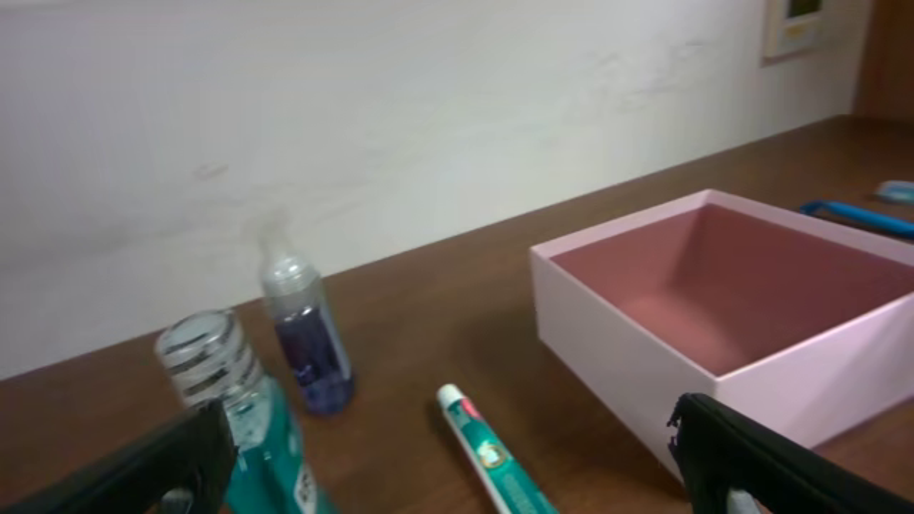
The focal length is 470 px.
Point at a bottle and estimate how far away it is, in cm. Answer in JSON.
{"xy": [290, 277], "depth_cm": 34.9}
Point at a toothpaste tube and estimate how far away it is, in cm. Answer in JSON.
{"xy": [521, 487], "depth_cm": 27.4}
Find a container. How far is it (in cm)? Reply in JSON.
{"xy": [721, 297], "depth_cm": 42.7}
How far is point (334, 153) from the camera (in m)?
0.575
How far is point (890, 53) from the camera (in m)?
0.810
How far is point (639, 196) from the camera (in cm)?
68.6
